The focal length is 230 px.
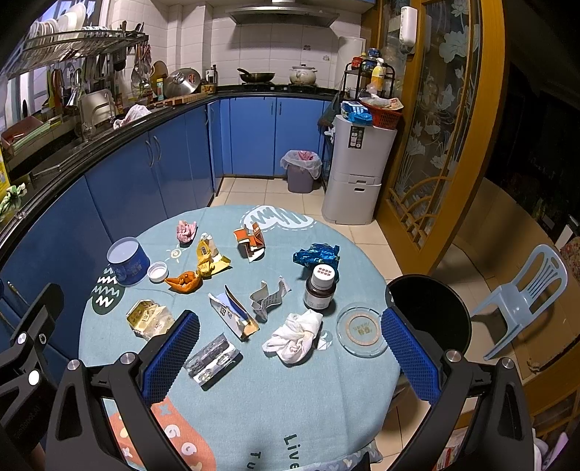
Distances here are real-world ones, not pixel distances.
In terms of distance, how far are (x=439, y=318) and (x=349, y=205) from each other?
1.102 metres

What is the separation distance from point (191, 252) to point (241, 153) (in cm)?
162.2

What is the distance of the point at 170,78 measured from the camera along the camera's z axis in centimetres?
127.5

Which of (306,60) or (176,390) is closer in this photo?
(176,390)

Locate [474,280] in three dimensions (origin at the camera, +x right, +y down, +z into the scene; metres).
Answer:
(1.238, 0.286, 1.119)

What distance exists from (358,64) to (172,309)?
164.3cm

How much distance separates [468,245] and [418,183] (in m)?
0.800

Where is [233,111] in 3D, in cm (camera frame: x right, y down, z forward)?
(-45.5, -100.0, 158.1)

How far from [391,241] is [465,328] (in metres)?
1.087

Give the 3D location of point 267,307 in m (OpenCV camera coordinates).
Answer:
(-0.034, 0.109, 0.328)

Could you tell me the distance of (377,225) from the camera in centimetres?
154.6

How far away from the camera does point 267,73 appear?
1.570 meters

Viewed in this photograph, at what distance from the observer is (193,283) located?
13.05 inches

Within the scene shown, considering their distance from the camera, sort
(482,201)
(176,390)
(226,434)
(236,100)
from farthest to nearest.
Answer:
(236,100)
(482,201)
(176,390)
(226,434)

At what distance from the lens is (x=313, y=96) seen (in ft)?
5.026

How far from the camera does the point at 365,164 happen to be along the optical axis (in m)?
1.258

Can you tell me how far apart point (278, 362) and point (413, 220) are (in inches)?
44.28

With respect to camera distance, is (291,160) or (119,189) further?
(291,160)

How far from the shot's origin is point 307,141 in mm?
1758

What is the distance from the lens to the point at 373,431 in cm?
18.5

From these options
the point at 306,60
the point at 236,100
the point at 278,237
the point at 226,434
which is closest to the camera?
the point at 226,434

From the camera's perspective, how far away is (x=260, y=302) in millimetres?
325

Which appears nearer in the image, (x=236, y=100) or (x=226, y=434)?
(x=226, y=434)
